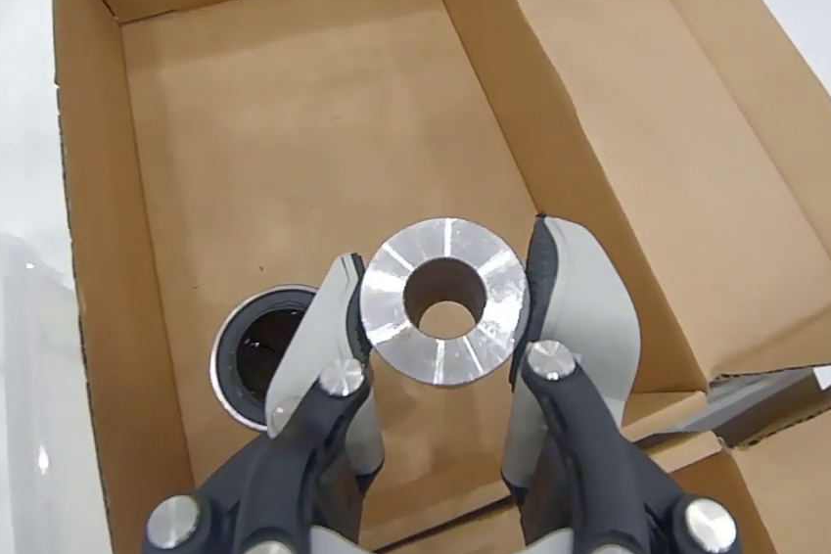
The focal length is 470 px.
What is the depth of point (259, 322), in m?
0.166
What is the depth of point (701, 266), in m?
0.205
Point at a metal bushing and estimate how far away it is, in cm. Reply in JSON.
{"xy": [437, 259], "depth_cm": 11.1}
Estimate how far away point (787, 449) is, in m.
0.180
